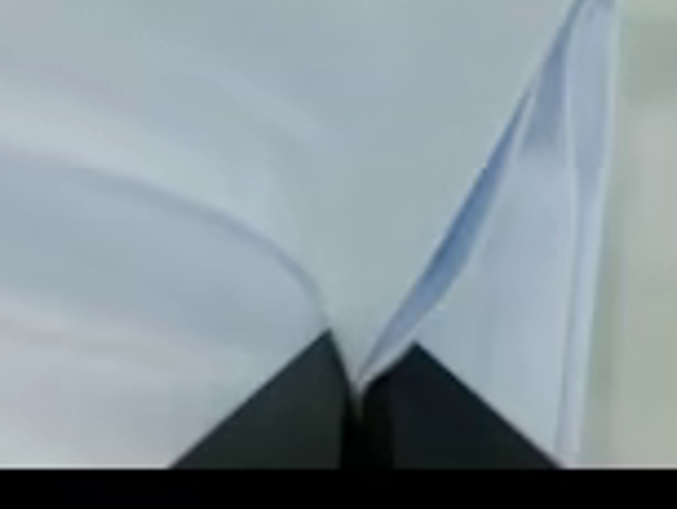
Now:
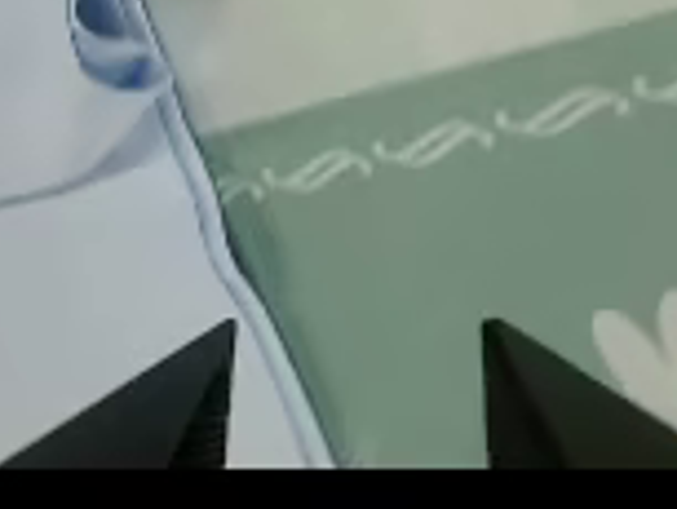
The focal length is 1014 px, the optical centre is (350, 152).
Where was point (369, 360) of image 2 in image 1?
out of view
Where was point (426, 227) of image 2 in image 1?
out of view
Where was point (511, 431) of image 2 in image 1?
on the gripper
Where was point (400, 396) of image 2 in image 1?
out of view
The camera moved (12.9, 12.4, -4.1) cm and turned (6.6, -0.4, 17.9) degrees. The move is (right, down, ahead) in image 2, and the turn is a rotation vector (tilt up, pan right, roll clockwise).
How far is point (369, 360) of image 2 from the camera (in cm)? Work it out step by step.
In image 1: out of view, so can't triangulate
Estimated depth ≈ 32.1 cm
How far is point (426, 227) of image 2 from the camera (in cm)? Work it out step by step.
In image 1: out of view, so can't triangulate
Estimated depth ≈ 29.9 cm
